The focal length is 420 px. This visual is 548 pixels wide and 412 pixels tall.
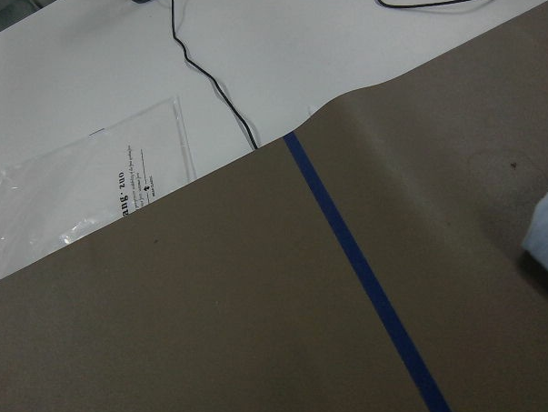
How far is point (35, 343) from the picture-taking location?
0.325 m

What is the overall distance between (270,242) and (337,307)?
0.227 ft

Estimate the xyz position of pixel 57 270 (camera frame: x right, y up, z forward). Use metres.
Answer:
(-0.182, -0.054, 0.354)

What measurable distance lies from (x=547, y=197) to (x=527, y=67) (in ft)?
0.384

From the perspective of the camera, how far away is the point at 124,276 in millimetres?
331

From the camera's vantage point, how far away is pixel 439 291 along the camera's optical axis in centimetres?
25.6

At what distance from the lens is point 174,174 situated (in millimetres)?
510

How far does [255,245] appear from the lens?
1.018ft

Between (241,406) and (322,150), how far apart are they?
0.191m

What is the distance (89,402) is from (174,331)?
0.074 meters

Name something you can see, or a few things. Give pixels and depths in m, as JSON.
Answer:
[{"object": "plastic bag", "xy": [71, 196], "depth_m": 0.543}, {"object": "shirt", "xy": [546, 228], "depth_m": 0.243}]

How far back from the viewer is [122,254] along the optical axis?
1.125 ft

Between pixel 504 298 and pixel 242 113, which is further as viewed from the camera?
pixel 242 113

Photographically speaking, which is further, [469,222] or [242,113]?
[242,113]

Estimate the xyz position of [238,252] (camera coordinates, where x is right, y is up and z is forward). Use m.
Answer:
(-0.026, -0.034, 0.312)

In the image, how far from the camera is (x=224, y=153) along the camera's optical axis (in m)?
0.505

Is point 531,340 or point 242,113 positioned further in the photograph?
point 242,113

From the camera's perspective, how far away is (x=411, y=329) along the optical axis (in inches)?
9.87
